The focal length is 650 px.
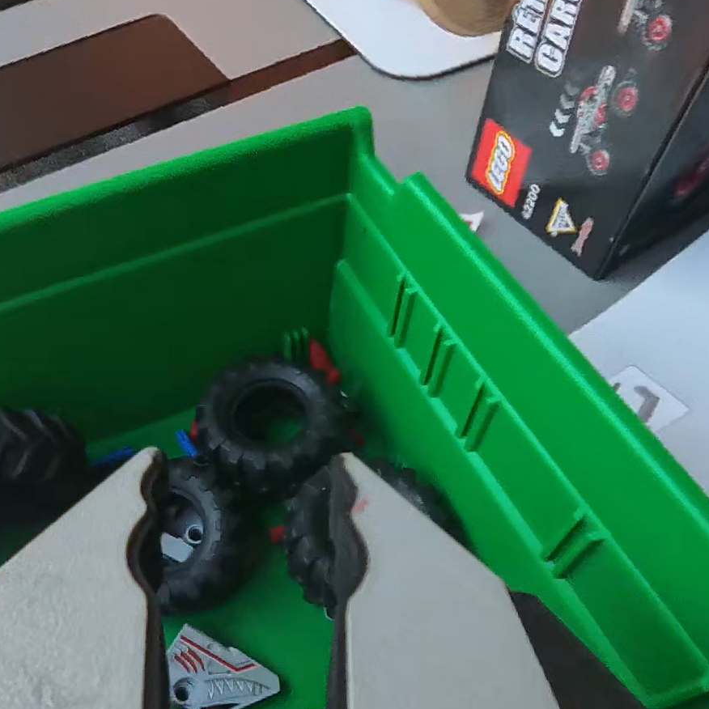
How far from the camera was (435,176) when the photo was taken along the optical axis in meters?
0.388

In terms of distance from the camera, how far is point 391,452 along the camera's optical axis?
0.256m

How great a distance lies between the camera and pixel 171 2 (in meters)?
0.493

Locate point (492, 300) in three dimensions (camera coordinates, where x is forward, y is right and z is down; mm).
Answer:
(189, 34, -10)

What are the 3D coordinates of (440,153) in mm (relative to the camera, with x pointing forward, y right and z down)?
(400, 40, -97)

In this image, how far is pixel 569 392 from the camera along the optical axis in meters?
0.170

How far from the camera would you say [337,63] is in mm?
453

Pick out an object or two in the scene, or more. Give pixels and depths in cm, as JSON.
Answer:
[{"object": "grey shark-face panel", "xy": [223, 680], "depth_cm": 18.8}]

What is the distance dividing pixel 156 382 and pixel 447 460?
0.379 ft

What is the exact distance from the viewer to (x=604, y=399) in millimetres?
163

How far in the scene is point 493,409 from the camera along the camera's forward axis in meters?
0.195

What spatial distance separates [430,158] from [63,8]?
281mm

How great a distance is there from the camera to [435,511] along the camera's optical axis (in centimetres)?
21.7
